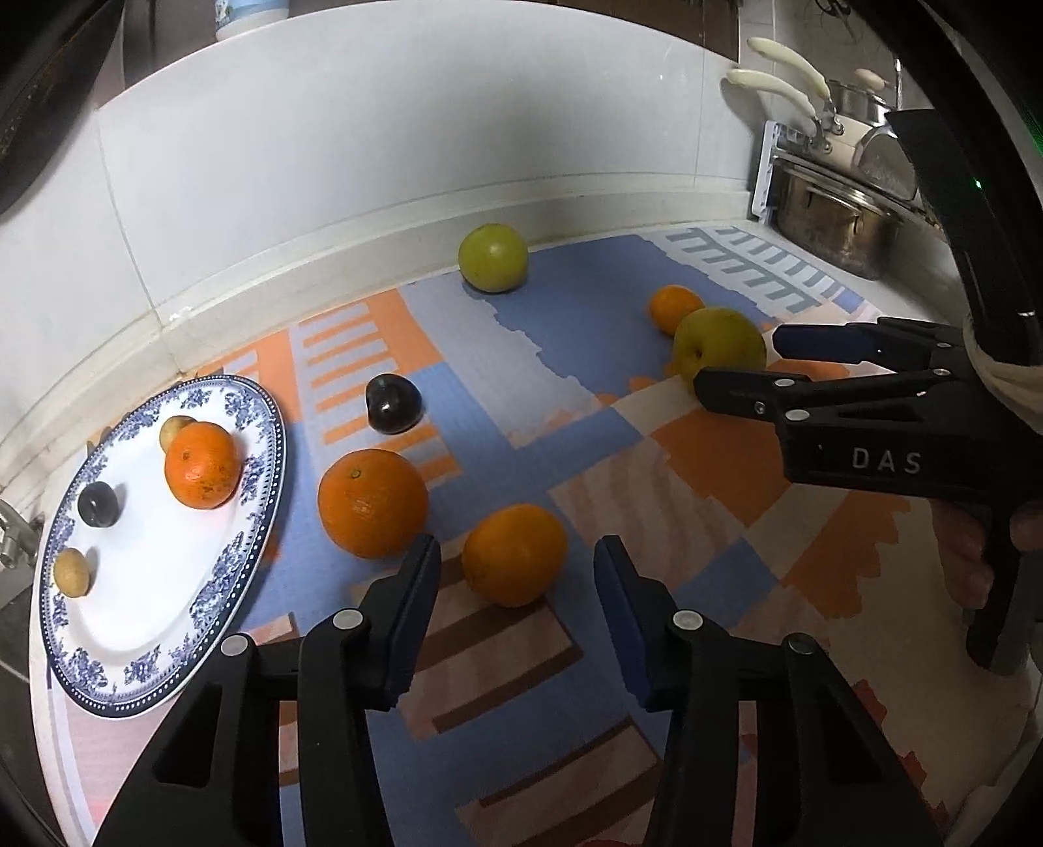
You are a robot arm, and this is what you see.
Q: Out of the green fruit near [494, 254] and the dark round fruit near [392, 398], which is larger in reality?
A: the green fruit
Q: How should the dark round fruit near [392, 398] be displaced, using the camera's left/right, up/down and forward/back directions, so that it sits where the green fruit near [494, 254] is? Measure in cm.
A: right by 4.0 centimetres, up by 10.4 centimetres, forward by 7.2 centimetres
